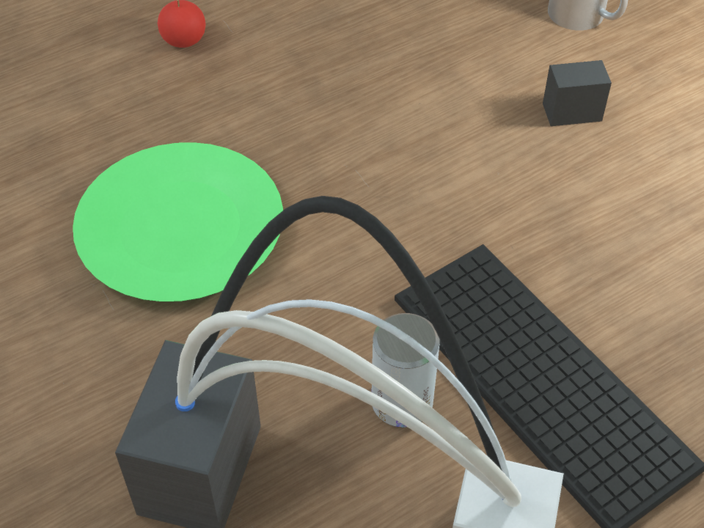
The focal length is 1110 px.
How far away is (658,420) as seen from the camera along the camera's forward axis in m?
1.16

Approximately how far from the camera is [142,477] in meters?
1.03

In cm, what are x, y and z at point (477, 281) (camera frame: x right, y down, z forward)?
(14.4, 2.0, 127.0)

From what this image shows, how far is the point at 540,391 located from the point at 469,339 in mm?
98

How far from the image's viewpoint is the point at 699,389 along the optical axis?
120.1cm

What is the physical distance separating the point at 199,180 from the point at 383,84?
294mm

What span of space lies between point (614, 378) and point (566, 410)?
70 millimetres

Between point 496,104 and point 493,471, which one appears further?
point 496,104

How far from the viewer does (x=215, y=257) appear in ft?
4.29

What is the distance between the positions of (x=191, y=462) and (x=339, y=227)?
0.43 metres

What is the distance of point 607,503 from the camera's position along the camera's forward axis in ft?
3.62

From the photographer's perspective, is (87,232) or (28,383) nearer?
(28,383)

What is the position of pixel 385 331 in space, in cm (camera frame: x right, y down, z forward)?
(3.3, 6.7, 109.9)

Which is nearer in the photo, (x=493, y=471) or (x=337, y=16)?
(x=493, y=471)

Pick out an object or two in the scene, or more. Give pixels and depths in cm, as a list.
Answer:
- box [576, 92]: 140.6 cm
- plate [174, 220]: 134.4 cm

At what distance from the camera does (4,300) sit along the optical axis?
1.27 m

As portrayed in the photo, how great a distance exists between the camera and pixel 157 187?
1.38 m

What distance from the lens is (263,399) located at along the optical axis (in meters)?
1.19
